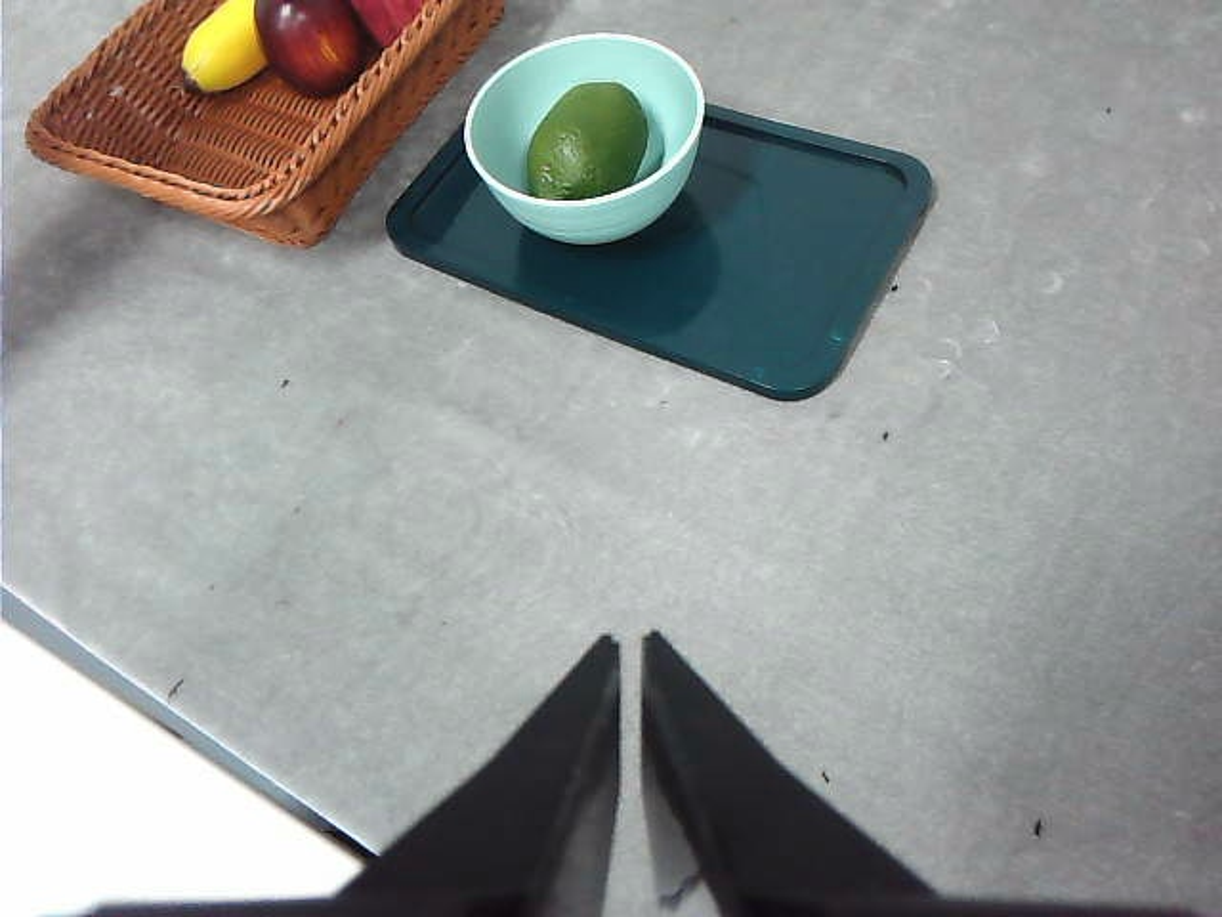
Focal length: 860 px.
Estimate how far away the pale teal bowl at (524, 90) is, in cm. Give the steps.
Actual size ≈ 12.1 cm
Edge pixels: (509, 212), (671, 49)
Apparent size = √((671 - 509)² + (212 - 49)²) = 230 px
Depth = focal length × actual size / apparent size = 860 × 12.1 / 230 = 45.2 cm
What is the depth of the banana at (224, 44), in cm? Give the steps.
Actual size ≈ 4.5 cm
Edge pixels: (183, 53), (258, 38)
Apparent size = √((258 - 183)² + (53 - 38)²) = 76 px
Depth = focal length × actual size / apparent size = 860 × 4.5 / 76 = 50.9 cm
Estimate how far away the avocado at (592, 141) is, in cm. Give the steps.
Actual size ≈ 6.0 cm
Edge pixels: (531, 141), (646, 141)
Apparent size = 646 - 531 = 115 px
Depth = focal length × actual size / apparent size = 860 × 6.0 / 115 = 44.9 cm
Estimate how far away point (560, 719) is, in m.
0.095
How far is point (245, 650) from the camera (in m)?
0.379
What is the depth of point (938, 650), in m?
0.343
